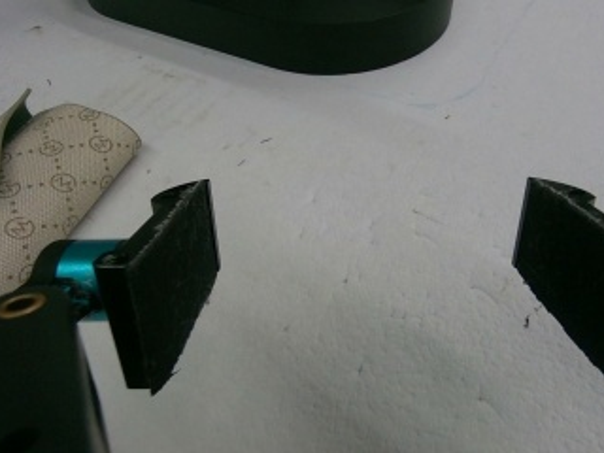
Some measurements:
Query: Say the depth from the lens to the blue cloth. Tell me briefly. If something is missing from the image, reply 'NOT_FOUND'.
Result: NOT_FOUND
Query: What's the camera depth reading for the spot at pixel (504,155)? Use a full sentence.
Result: The camera is separated from the spot at pixel (504,155) by 7.1 inches.
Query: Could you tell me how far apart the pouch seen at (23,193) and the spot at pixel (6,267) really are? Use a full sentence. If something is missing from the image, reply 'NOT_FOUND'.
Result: The pouch seen at (23,193) and the spot at pixel (6,267) are 1.2 inches apart.
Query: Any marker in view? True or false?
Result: False.
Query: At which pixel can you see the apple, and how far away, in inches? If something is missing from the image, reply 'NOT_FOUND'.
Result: NOT_FOUND
